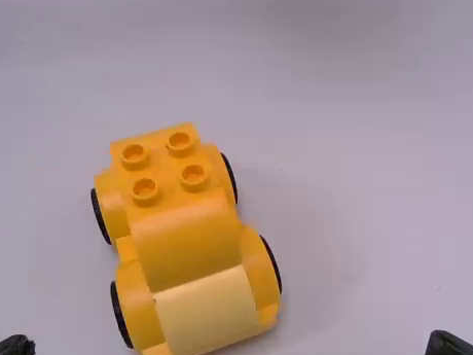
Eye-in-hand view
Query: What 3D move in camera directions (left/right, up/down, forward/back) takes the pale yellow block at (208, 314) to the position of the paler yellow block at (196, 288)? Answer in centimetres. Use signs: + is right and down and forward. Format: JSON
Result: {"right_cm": -0.4, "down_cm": -0.9, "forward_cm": -0.2}
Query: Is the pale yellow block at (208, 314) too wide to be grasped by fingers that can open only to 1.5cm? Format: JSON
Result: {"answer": true}
